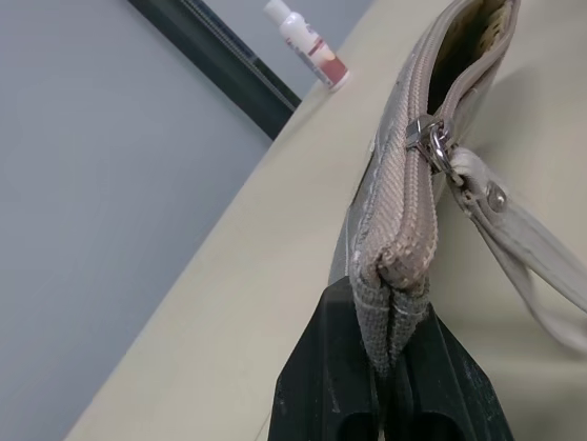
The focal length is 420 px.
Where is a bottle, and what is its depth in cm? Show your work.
Pixel: (308, 44)
Opposite edges: (295, 53), (316, 34)
Apparent span = √((316 - 295)² + (53 - 34)²) = 28 px
Physical span ≈ 3.8 cm
Depth = focal length · physical span / apparent span = 420 · 3.8 / 28 = 57.0 cm
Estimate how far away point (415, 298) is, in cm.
6.4
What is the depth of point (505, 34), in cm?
12.9
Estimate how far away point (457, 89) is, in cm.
11.1
